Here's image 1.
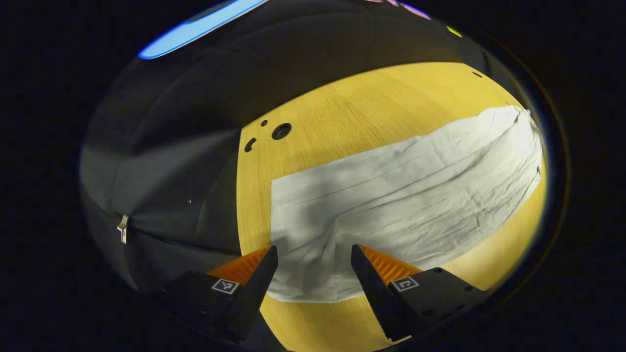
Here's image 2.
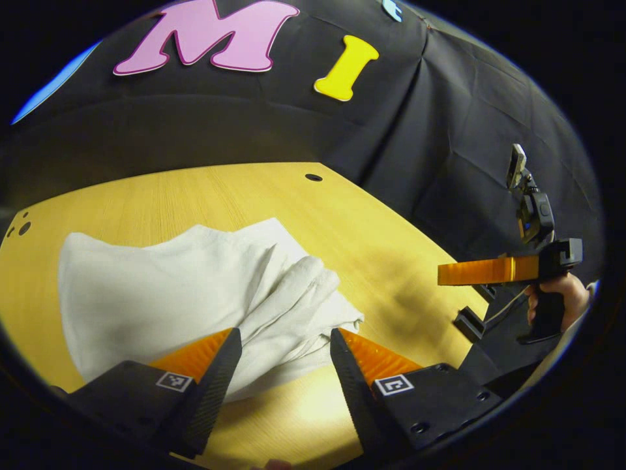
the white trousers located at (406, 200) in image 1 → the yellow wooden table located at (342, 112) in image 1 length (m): 0.235
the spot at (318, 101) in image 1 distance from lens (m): 0.352
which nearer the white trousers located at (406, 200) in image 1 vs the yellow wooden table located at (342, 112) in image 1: white trousers
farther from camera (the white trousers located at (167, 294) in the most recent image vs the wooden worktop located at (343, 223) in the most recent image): wooden worktop
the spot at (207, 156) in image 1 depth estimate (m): 0.386
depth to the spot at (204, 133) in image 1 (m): 0.347
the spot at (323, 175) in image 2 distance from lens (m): 0.651
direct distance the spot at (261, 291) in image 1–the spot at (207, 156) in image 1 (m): 0.445
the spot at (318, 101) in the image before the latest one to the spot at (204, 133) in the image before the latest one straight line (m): 0.330
